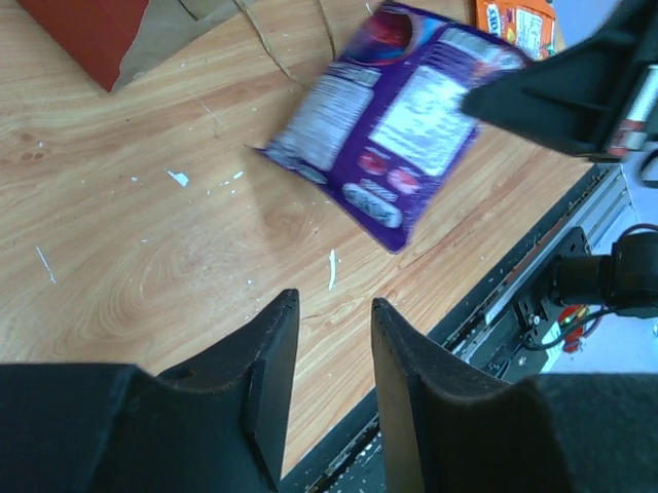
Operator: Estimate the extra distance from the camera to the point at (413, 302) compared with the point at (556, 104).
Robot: Around 14.7 cm, I think.
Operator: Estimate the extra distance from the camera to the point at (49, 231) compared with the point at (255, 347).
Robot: Around 13.8 cm, I think.
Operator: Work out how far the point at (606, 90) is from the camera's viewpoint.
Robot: The point at (606, 90) sits about 23.0 cm away.
